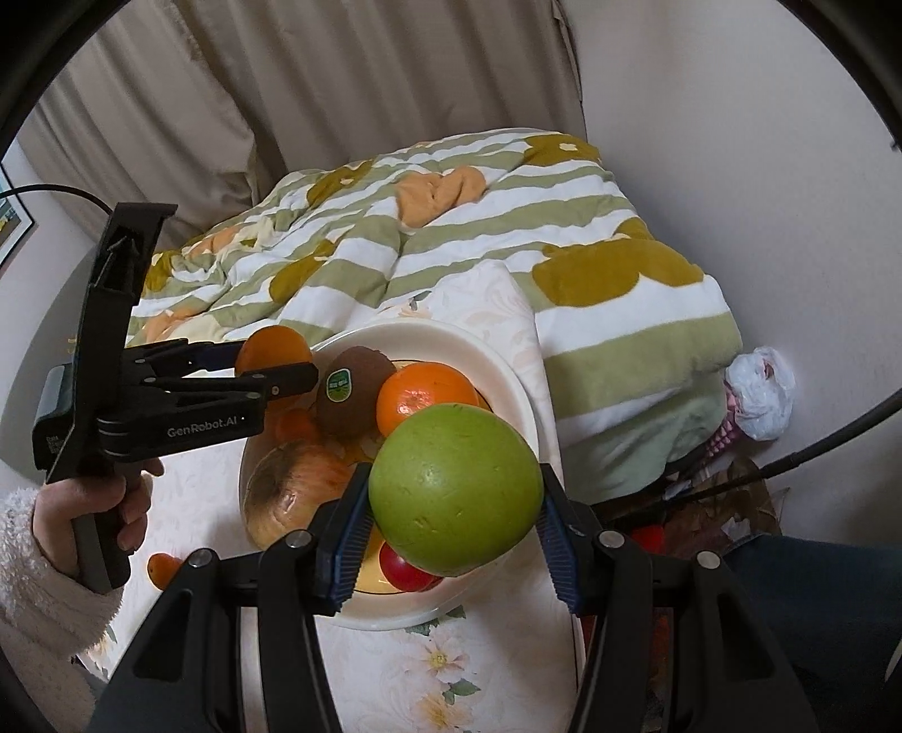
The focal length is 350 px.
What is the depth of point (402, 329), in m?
0.241
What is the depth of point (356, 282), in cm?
56.9
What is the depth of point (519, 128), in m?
0.894
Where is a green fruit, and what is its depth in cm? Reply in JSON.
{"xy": [455, 479], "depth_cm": 8.5}
